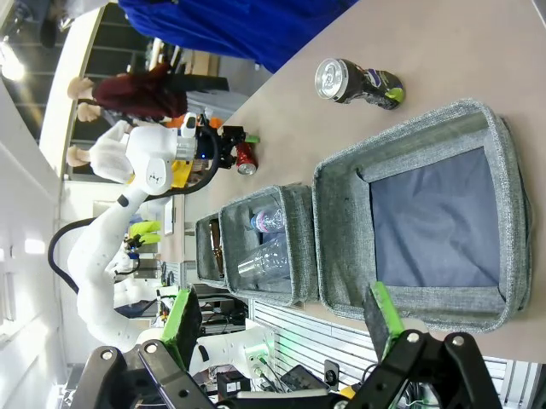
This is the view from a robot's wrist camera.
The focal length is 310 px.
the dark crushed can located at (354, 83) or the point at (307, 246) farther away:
the point at (307, 246)
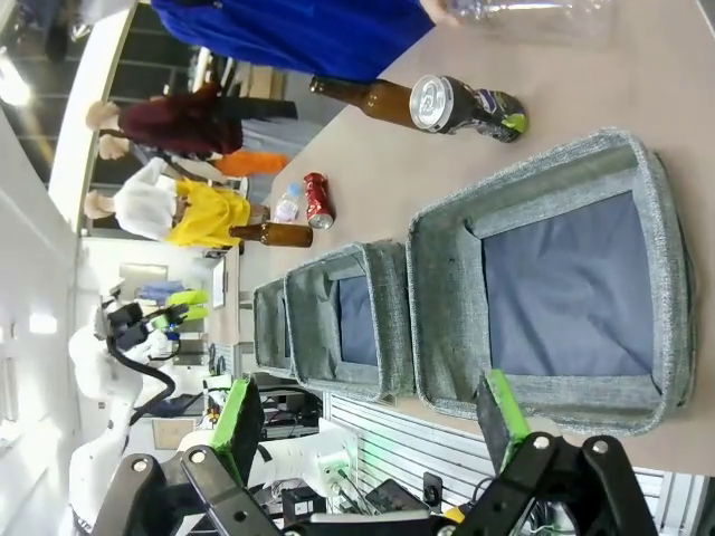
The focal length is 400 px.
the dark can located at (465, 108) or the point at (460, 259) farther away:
the point at (460, 259)
